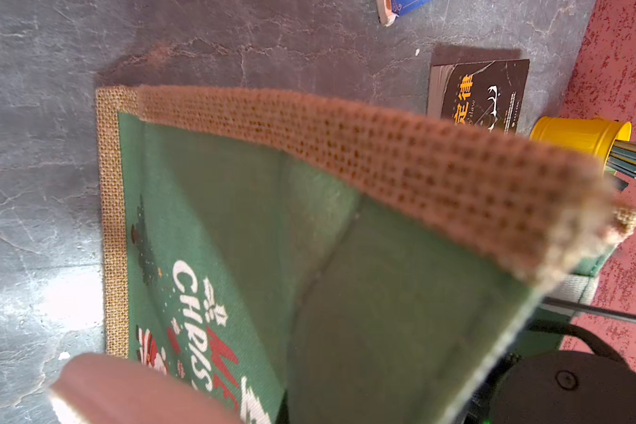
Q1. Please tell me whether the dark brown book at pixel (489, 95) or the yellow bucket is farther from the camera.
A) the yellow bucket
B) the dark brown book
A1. A) the yellow bucket

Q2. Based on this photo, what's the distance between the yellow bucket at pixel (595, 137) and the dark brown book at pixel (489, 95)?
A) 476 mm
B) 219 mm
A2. B) 219 mm

